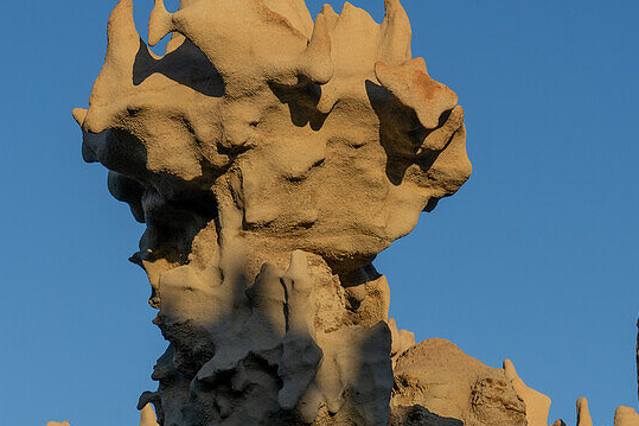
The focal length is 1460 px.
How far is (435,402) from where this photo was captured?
12460mm

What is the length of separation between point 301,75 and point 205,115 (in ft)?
2.55

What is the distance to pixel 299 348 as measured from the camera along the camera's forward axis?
9716 millimetres

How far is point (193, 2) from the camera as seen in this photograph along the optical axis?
1028 centimetres

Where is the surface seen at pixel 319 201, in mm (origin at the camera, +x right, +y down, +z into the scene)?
(0, -87, 10674)

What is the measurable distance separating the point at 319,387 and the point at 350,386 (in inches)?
10.4

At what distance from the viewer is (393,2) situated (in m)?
11.0

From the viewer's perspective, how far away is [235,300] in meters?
10.3

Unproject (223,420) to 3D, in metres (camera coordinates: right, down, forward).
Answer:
(-0.65, 1.40, 9.84)

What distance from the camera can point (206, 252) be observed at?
10.6 metres

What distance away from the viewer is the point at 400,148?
10.8 m

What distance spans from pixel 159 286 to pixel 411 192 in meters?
2.09

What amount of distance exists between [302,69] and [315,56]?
13 cm

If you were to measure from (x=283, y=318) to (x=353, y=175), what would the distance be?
1.36 metres

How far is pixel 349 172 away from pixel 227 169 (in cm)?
91

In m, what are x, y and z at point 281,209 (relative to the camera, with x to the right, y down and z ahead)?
(-0.27, -0.03, 10.44)

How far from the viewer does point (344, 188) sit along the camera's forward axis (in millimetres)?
10724

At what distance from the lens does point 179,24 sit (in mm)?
10012
